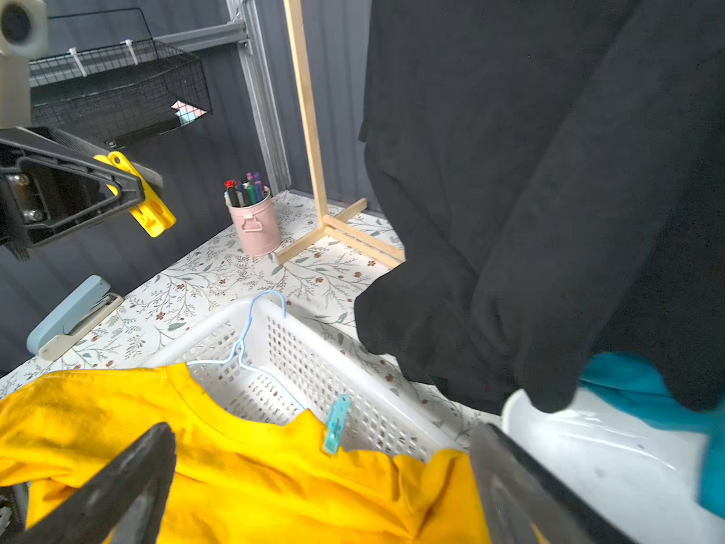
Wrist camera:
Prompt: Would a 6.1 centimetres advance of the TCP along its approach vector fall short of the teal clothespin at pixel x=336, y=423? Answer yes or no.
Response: Yes.

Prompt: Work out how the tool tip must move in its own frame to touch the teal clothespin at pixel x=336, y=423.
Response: Right 0.8 centimetres, down 17.7 centimetres and forward 14.4 centimetres.

